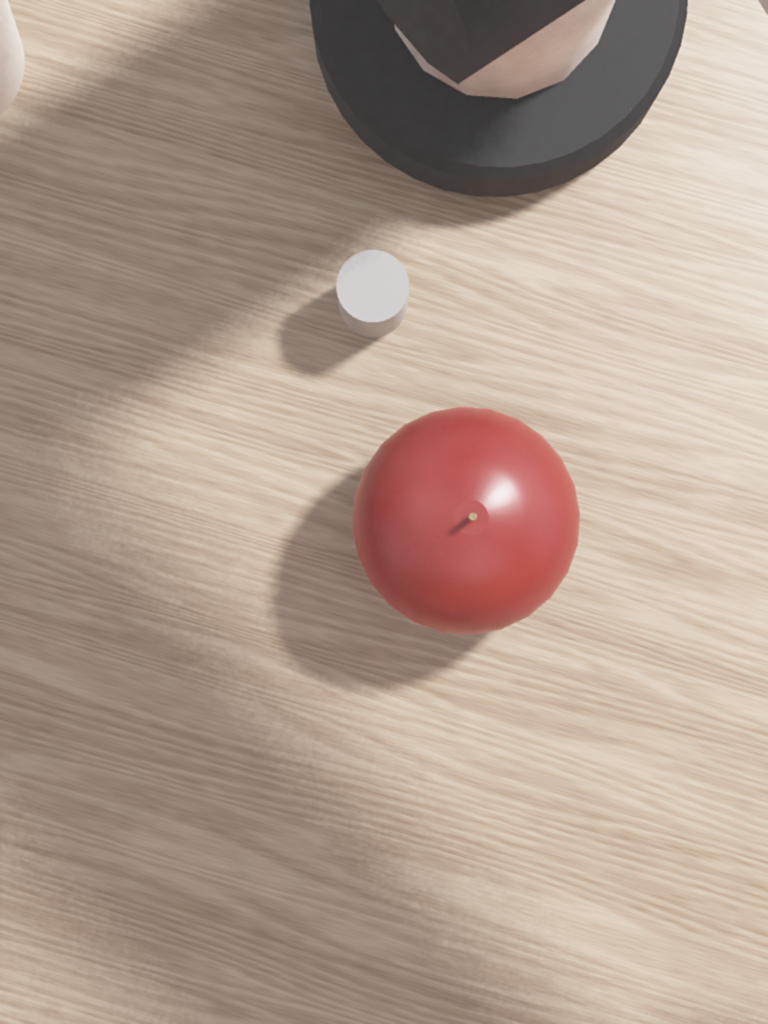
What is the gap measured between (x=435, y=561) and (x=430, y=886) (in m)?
0.147

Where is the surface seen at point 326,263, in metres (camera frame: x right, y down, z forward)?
(-0.023, -0.098, 0.631)

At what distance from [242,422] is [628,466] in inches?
6.04

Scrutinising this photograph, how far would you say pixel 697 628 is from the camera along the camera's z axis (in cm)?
62.6

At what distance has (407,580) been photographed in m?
0.561

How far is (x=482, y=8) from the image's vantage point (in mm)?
425

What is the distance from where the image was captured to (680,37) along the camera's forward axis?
602 millimetres

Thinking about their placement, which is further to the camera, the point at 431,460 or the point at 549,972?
the point at 549,972

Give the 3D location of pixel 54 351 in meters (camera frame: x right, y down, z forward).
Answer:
(-0.130, -0.063, 0.630)

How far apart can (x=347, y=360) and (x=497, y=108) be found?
112 mm

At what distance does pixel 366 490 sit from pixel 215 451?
84 millimetres

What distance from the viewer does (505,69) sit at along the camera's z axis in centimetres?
56.5

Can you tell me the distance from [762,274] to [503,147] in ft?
0.388

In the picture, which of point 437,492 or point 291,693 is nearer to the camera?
point 437,492

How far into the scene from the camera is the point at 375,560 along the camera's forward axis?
568mm

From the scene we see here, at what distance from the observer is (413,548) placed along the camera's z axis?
55.5 centimetres

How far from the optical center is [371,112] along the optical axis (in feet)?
1.962

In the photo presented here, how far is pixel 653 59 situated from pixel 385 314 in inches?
5.51

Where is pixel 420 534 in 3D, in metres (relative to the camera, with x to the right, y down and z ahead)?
(0.013, 0.008, 0.553)

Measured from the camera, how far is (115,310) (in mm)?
630

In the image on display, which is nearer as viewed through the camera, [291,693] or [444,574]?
[444,574]
